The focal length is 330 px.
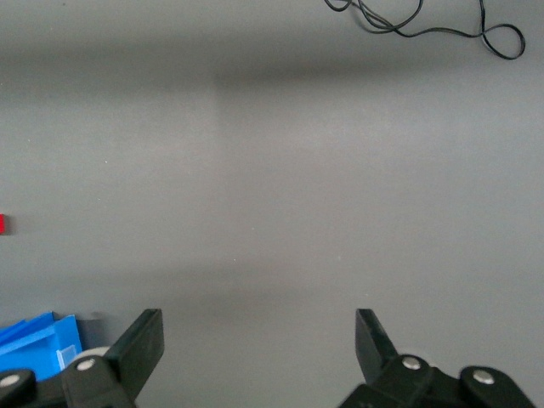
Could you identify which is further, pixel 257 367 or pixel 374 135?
pixel 257 367

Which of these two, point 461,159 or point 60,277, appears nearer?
point 461,159

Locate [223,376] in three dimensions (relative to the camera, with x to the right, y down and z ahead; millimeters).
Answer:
(-98, 330, 628)

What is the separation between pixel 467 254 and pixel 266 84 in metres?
0.473

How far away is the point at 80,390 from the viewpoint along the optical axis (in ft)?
0.312

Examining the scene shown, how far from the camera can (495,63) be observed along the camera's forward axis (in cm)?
55.6

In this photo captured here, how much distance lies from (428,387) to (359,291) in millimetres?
532

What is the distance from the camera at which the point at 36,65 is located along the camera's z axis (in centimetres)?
58.0

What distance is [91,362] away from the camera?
0.362 ft

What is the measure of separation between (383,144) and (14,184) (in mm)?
681

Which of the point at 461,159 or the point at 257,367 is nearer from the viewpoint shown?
the point at 461,159

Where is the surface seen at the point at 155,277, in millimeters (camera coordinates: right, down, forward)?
(-220, 135, 612)

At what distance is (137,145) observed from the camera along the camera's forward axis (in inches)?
23.19

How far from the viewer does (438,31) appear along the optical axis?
0.554 meters

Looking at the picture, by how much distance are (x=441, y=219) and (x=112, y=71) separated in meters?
0.642

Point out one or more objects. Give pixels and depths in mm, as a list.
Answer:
- red cube [2,223]: 612 mm

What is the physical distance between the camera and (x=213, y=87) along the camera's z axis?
577 mm

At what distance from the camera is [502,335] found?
1.985 feet
